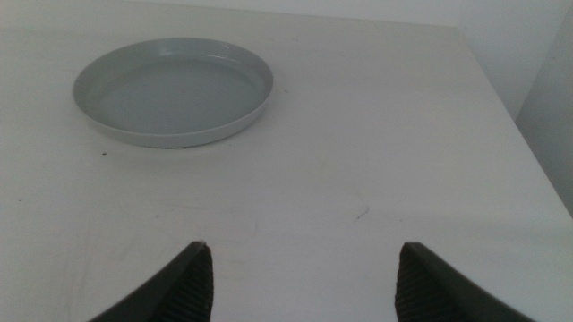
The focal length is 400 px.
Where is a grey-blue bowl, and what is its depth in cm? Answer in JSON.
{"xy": [173, 89], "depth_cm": 41.2}
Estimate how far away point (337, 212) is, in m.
0.304
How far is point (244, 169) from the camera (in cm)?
33.4
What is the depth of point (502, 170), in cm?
35.0
